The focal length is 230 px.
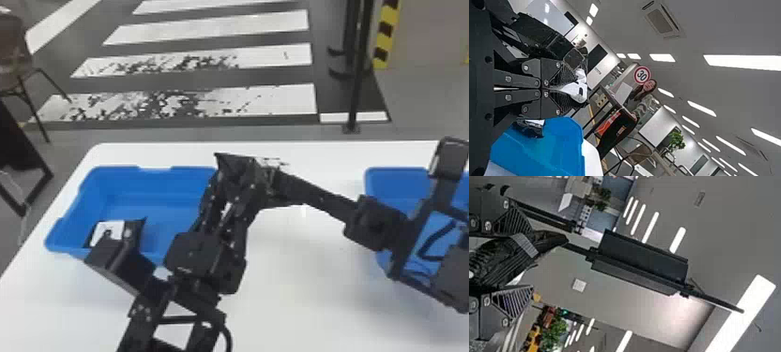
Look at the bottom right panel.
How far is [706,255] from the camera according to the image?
327.4 cm

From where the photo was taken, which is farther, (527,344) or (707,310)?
(527,344)

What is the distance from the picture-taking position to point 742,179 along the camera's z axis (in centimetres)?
313.6

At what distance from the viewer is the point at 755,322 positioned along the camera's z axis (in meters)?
2.105

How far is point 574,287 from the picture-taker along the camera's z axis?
8.060 ft

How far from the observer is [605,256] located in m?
1.641

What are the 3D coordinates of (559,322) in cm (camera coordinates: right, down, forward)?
(-267.0, 237.9, 916.1)

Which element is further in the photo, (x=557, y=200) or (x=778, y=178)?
(x=557, y=200)

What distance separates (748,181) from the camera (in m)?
2.988

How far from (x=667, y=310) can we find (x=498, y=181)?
7.320ft

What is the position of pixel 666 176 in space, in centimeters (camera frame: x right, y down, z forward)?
(121.7, -264.2, 704.8)

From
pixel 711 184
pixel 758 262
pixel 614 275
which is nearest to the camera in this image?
pixel 614 275

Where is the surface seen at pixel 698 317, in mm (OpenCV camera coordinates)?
(826, 611, 2707)

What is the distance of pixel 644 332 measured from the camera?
271.6 cm

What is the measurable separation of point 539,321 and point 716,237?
7730 mm

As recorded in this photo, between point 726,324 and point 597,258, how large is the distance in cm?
160.2

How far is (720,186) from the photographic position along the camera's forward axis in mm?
3632

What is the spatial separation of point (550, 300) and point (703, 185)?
3.358m

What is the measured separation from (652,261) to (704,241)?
2006 mm

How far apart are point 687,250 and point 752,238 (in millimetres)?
1397

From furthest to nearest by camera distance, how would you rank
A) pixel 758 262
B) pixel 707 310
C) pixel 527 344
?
1. pixel 527 344
2. pixel 707 310
3. pixel 758 262

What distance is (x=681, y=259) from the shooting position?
181.0 centimetres

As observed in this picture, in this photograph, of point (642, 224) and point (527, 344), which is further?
point (527, 344)
